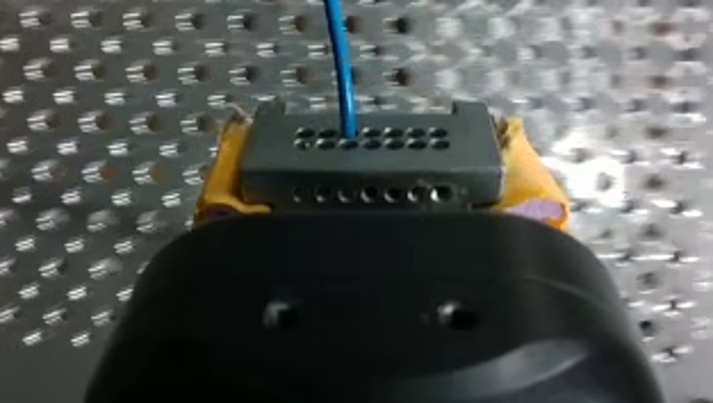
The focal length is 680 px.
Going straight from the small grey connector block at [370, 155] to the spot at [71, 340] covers 217 millimetres.
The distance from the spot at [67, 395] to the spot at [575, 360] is 268 millimetres.
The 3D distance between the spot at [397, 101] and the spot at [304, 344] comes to 206 millimetres.
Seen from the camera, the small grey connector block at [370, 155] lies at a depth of 114 millimetres.
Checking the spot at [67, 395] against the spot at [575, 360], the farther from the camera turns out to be the spot at [67, 395].
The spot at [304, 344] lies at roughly 70 millimetres from the camera.
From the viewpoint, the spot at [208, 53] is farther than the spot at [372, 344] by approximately 195 millimetres.
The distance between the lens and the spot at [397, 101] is 268 millimetres.
